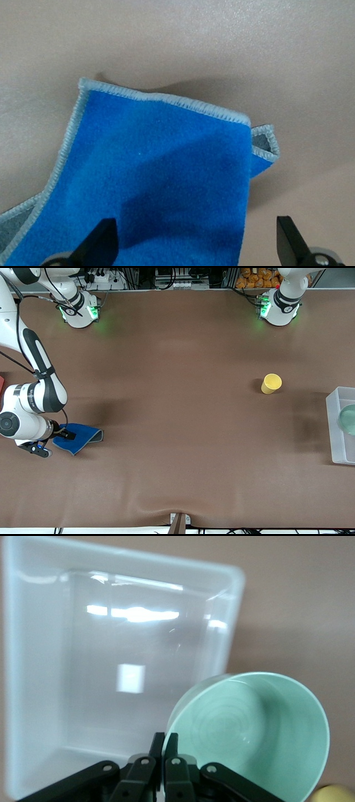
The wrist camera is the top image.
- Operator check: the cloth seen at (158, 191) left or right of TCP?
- Left.
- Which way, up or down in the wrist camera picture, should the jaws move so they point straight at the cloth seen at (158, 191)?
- Up.
